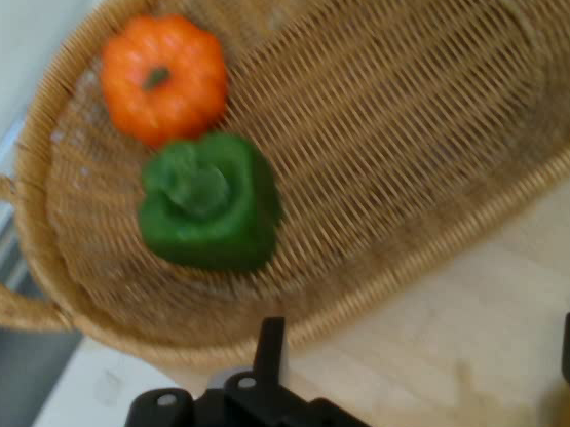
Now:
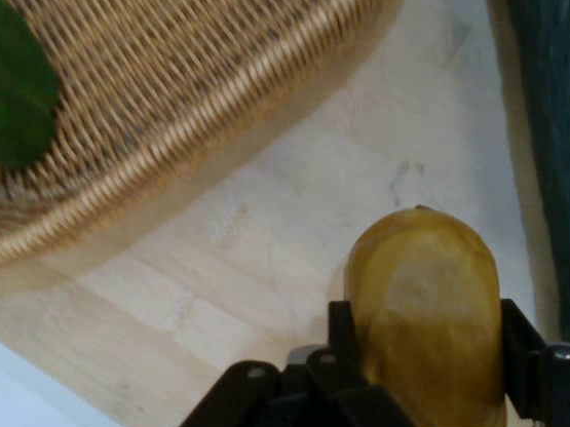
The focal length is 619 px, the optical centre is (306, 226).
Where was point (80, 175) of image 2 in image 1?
[294, 279]
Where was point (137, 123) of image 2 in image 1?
[342, 241]
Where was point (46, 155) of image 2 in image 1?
[266, 263]
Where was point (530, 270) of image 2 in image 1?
out of view
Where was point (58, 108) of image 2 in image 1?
[275, 225]
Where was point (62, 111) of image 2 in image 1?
[279, 228]
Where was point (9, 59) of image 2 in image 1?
[262, 193]
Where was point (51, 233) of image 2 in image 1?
[313, 335]
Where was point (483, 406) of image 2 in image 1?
out of view
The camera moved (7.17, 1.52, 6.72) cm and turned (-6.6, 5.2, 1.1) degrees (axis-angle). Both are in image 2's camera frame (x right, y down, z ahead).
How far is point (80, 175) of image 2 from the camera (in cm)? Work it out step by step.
In image 1: (294, 279)
Lens distortion: small
Without the rotation = (294, 279) rotated by (6.6, -5.2, -1.1) degrees = (238, 208)
Disparity in x = 238 - 80 = 158 px
Pixels from centre = 238 - 306 = -68 px
Depth = (focal length · move right - pixels from centre · move ahead) / disparity = (619 · 7.17 - (-68) · 6.72) / 158 = (4438.23 - (-456.96)) / 158 = 4895.19 / 158 = 31.0 cm
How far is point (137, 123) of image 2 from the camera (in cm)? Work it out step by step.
In image 1: (342, 241)
Lens distortion: small
Without the rotation = (342, 241) rotated by (6.6, -5.2, -1.1) degrees = (285, 169)
Disparity in x = 285 - 137 = 148 px
Pixels from centre = 285 - 306 = -21 px
Depth = (focal length · move right - pixels from centre · move ahead) / disparity = (619 · 7.17 - (-21) · 6.72) / 148 = (4438.23 - (-141.12)) / 148 = 4579.35 / 148 = 30.9 cm
